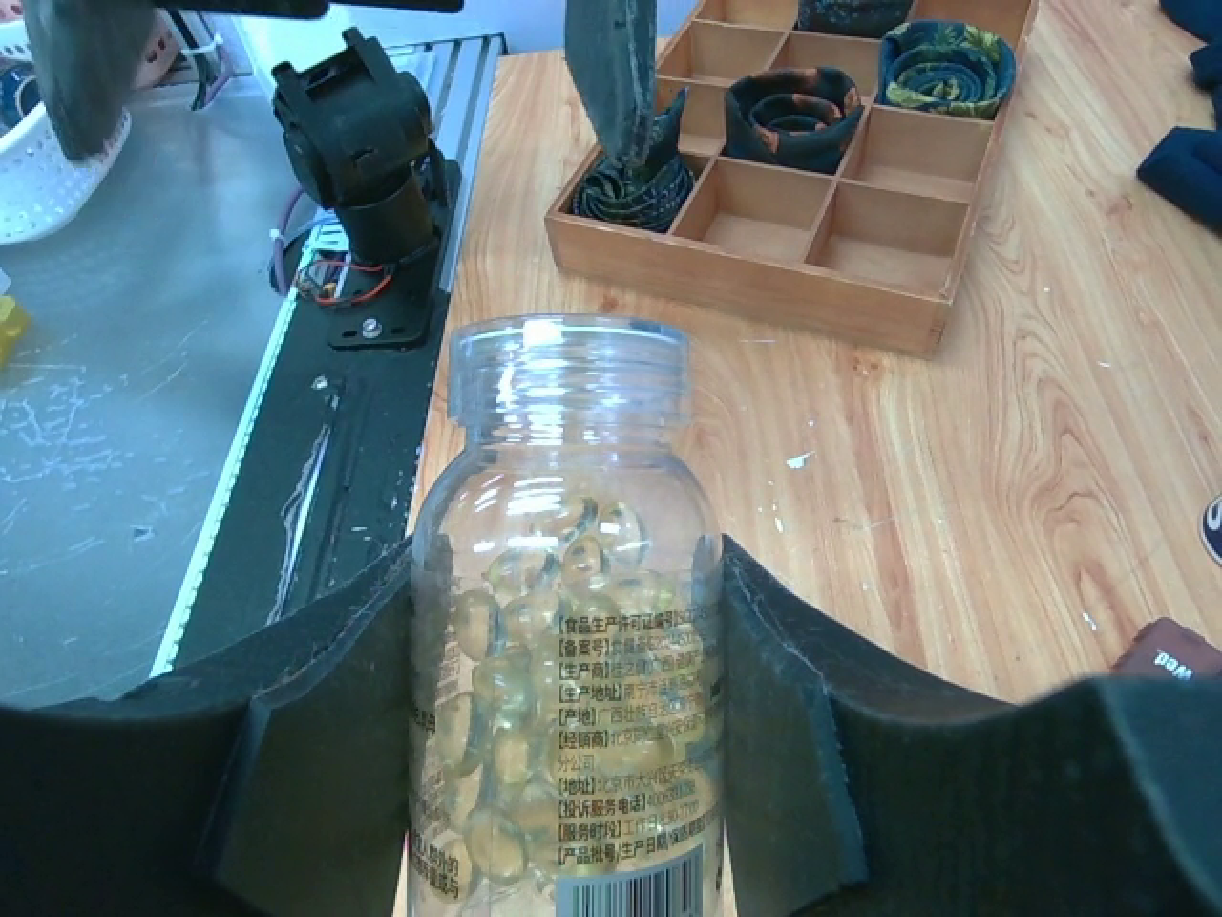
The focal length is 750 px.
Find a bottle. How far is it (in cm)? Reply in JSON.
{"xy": [566, 768], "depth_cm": 9.5}
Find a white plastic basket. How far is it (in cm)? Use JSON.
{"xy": [44, 190], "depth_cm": 60.0}
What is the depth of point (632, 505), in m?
0.102
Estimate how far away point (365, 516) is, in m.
0.436
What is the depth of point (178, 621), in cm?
41.1
